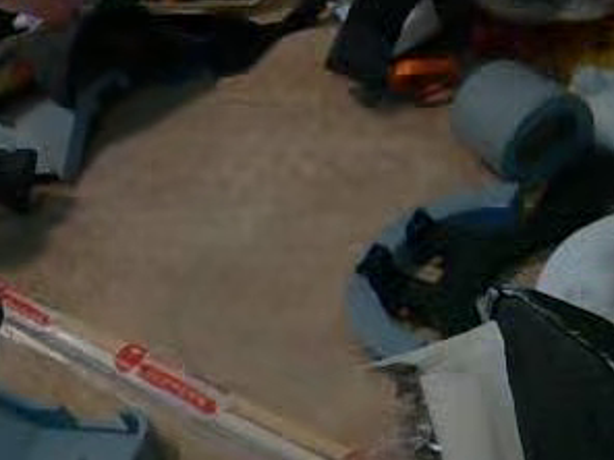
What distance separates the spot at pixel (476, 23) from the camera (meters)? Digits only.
0.315
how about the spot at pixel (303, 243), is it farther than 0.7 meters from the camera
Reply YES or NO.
NO.
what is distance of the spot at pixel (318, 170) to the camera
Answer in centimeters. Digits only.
32.1
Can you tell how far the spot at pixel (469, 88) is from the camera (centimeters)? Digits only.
27.6
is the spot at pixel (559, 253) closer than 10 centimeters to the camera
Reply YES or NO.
NO.
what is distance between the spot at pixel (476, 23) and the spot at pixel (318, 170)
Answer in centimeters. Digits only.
7.8
